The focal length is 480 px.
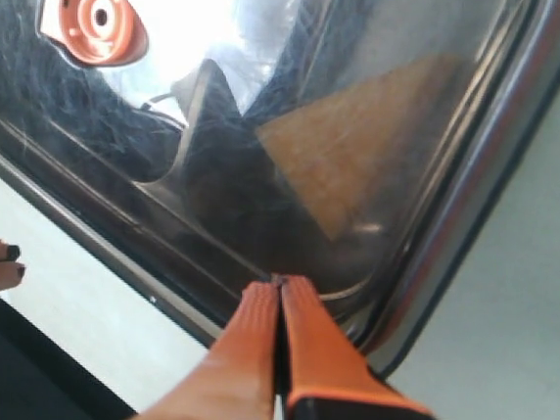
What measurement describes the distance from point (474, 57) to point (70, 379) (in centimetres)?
33.9

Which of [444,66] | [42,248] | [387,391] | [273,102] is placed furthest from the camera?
[42,248]

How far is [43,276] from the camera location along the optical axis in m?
0.347

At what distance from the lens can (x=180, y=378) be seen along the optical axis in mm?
287

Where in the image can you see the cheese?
[363, 136]

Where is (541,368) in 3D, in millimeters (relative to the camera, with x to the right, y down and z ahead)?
(92, 56, 174)

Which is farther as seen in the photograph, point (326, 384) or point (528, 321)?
point (528, 321)

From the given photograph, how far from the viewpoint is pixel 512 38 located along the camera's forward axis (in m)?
0.152

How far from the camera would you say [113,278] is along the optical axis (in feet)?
0.993

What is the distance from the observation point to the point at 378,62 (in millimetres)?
174

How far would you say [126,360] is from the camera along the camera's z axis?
312mm

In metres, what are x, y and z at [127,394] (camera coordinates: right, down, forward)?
(-0.098, 0.118, 0.320)

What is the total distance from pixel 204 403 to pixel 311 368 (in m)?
0.019

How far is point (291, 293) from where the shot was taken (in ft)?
0.345

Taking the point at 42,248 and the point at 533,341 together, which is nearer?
the point at 533,341

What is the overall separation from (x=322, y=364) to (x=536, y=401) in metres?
0.136

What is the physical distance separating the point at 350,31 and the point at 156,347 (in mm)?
213

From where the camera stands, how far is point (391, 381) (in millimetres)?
209
